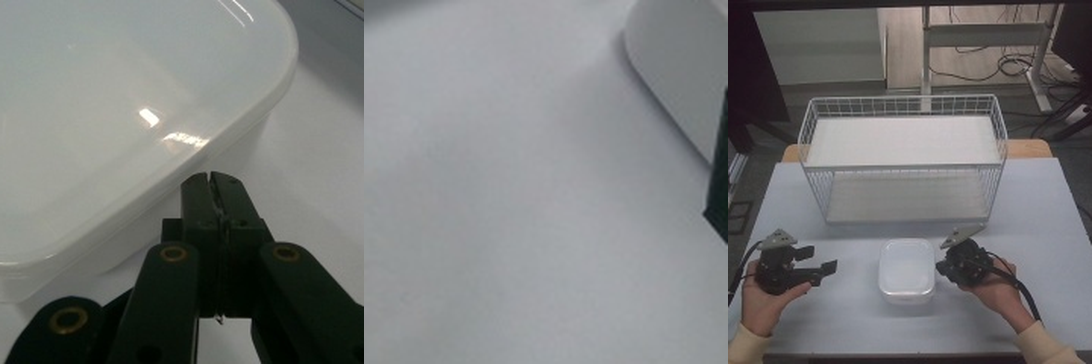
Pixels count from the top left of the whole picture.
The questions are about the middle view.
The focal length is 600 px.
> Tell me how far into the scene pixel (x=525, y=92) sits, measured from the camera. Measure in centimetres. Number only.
21.7
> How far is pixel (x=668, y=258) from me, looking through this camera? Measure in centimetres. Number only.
20.8
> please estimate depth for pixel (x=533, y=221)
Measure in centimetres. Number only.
19.6
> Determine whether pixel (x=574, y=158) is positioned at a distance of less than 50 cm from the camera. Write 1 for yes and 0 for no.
1
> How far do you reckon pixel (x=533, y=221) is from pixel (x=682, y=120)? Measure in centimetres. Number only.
7.1
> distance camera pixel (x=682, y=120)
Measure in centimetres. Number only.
22.5
